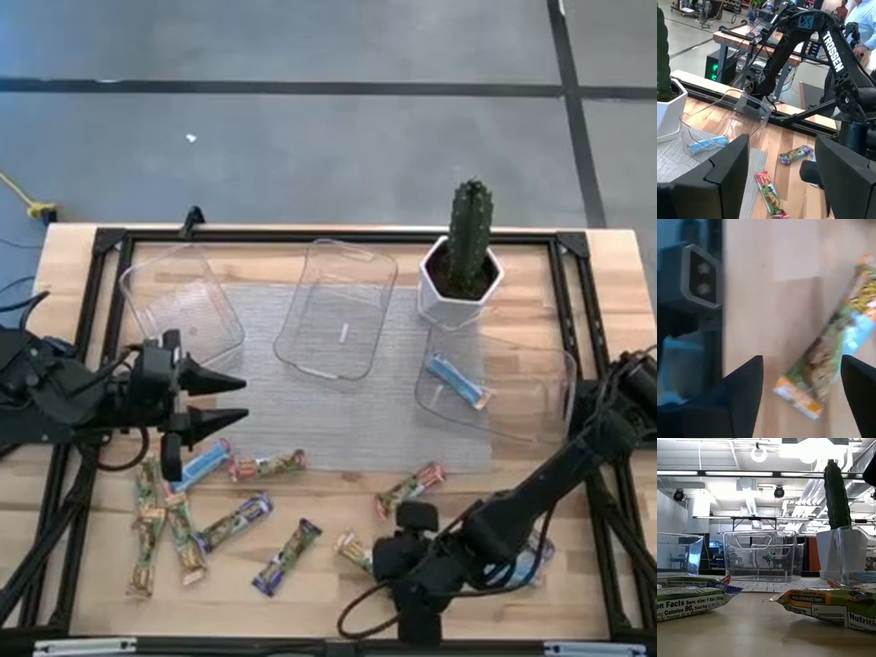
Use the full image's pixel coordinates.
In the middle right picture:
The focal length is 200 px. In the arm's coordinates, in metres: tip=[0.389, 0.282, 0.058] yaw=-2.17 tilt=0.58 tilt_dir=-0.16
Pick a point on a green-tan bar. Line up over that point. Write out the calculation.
Green-tan bar: pixel (829, 362)
Where the gripper would land: (814, 362)
Offset right in the image ~ 0.011 m
Offset up in the image ~ -0.001 m
Image right, in the arm's axes = (cos(yaw), sin(yaw)) = (cos(-2.17), sin(-2.17)) = (-0.564, -0.826)
Image up, in the arm's axes = (-sin(yaw), cos(yaw)) = (0.826, -0.564)
Move = offset right * image right + offset up * image up = 0.011 * (-0.564, -0.826) + (-0.001) * (0.826, -0.564) = (-0.007, -0.009) m
Goal = tip + move = (0.389, 0.282) + (-0.007, -0.009) = (0.382, 0.273) m
Distance to move = sqrt((-0.007)**2 + (-0.009)**2) = 0.011 m
Lined up already (within 0.02 m)? 0.011 < 0.02, so yes
